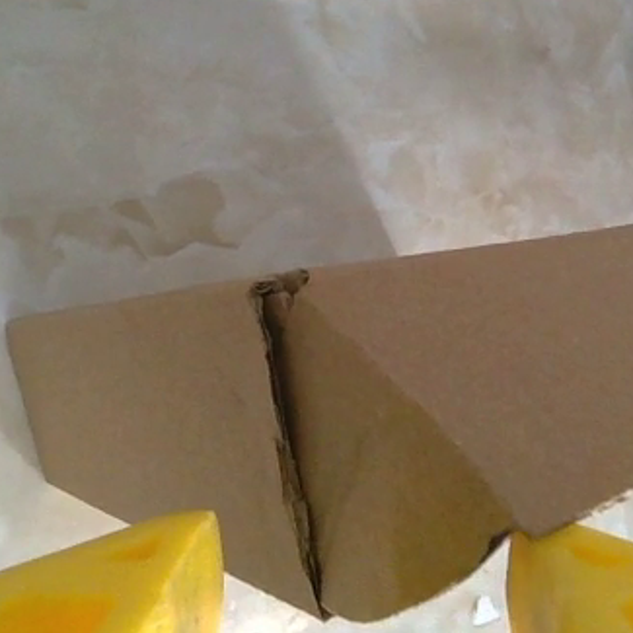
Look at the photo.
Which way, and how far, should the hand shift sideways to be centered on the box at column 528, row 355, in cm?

right by 2.5 cm

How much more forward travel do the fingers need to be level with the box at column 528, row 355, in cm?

3.2 cm

